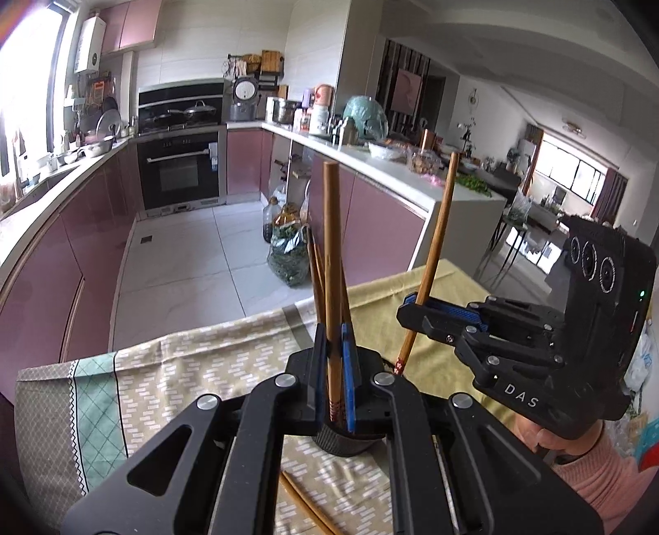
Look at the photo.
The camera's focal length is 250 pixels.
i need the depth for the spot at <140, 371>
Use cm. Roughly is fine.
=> 24 centimetres
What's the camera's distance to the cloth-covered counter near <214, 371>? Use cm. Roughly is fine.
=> 28 centimetres
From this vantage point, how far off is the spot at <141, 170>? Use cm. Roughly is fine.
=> 161 centimetres
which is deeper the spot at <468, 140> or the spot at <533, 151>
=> the spot at <533, 151>
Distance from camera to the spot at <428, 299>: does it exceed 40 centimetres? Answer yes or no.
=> no
